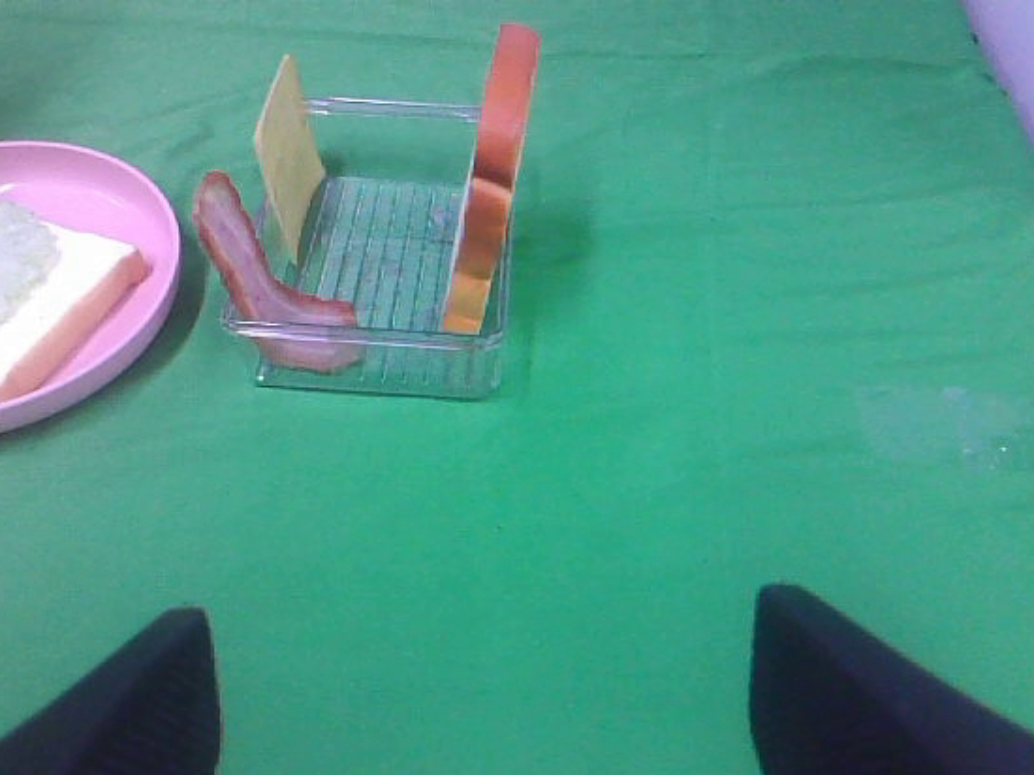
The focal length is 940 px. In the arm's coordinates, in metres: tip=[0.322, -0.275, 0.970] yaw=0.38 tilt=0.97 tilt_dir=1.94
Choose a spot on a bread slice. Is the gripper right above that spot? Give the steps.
Bread slice: at (12, 356)
Going straight down, the gripper lands: below the image
Offset right in the image ≈ -0.202 m
Offset up in the image ≈ 0.236 m
Image right, in the arm's axes = (cos(yaw), sin(yaw)) = (cos(0.38), sin(0.38)) = (0.929, 0.371)
Image up, in the arm's axes = (-sin(yaw), cos(yaw)) = (-0.371, 0.929)
Move = offset right × image right + offset up × image up = -0.202 × (0.929, 0.371) + 0.236 × (-0.371, 0.929) = (-0.275, 0.144) m
Goal = tip + move = (0.322, -0.275) + (-0.275, 0.144) = (0.047, -0.131) m
Distance to move = √((-0.275)² + 0.144²) = 0.310 m
Lined up (within 0.02 m)? 0.310 ≥ 0.02, so no
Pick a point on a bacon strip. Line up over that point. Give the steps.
Bacon strip: at (264, 300)
Going straight down, the gripper lands: below the image
Offset right in the image ≈ -0.087 m
Offset up in the image ≈ 0.263 m
Image right, in the arm's axes = (cos(yaw), sin(yaw)) = (cos(0.38), sin(0.38)) = (0.929, 0.371)
Image up, in the arm's axes = (-sin(yaw), cos(yaw)) = (-0.371, 0.929)
Move = offset right × image right + offset up × image up = -0.087 × (0.929, 0.371) + 0.263 × (-0.371, 0.929) = (-0.178, 0.212) m
Goal = tip + move = (0.322, -0.275) + (-0.178, 0.212) = (0.144, -0.063) m
Distance to move = √((-0.178)² + 0.212²) = 0.277 m
Lined up before the move (within 0.02 m)? 0.277 ≥ 0.02, so no
